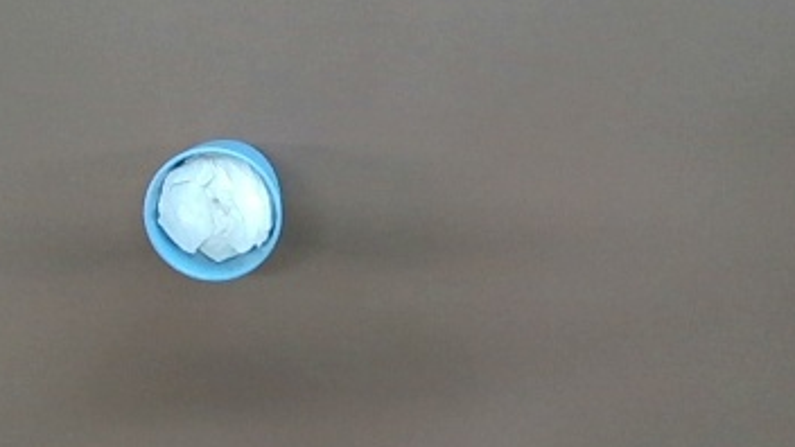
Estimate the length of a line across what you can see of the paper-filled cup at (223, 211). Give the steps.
Physical size ≈ 8.0 cm
Endpoints: (145, 211), (281, 211)
Apparent size = 281 − 145 = 136 px
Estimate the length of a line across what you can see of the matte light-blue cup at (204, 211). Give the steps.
Physical size ≈ 8.0 cm
Endpoints: (145, 211), (281, 211)
Apparent size = 281 − 145 = 136 px
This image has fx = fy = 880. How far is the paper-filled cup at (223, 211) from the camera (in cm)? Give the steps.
Depth = focal length × physical size / apparent size = 880 × 8.0 / 136 = 51.8 cm
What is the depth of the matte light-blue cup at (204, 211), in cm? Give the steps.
Depth = focal length × physical size / apparent size = 880 × 8.0 / 136 = 51.8 cm
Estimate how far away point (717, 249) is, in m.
0.623
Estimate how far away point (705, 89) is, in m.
0.591
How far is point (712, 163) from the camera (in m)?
0.606
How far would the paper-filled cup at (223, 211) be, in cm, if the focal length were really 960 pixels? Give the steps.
Depth = focal length × physical size / apparent size = 960 × 8.0 / 136 = 56.5 cm
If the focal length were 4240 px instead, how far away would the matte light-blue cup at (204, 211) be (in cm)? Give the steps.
Depth = focal length × physical size / apparent size = 4240 × 8.0 / 136 = 249.4 cm
